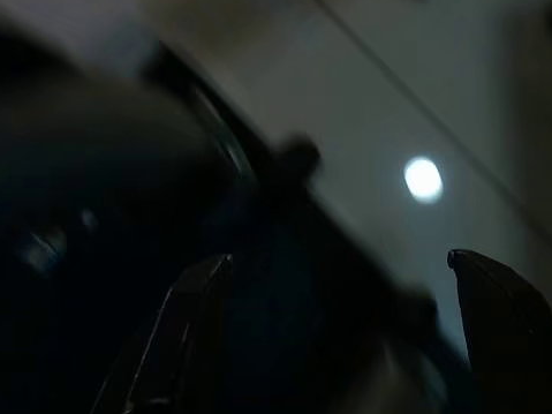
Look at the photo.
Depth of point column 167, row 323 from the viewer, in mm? Roughly 81 mm.
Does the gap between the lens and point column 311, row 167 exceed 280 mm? Yes.
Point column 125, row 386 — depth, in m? Roughly 0.071 m.
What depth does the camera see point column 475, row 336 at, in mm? Its depth is about 93 mm.
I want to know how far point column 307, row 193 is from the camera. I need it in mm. Looks like 588 mm.
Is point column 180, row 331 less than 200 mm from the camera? Yes.
